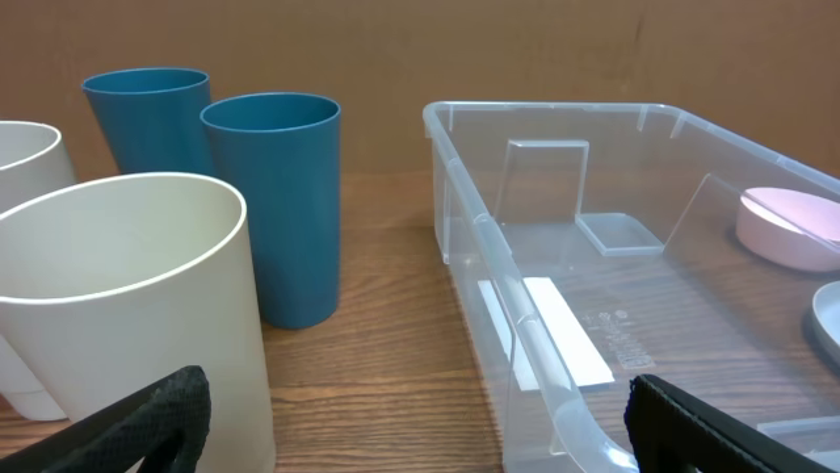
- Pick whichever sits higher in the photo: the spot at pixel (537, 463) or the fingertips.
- The fingertips
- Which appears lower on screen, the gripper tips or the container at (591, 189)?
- The gripper tips
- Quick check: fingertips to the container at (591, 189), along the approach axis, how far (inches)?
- 15.4 inches
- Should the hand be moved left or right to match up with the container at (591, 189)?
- Right
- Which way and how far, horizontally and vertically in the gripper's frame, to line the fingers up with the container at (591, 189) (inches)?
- 7.6 inches right and 3.7 inches down
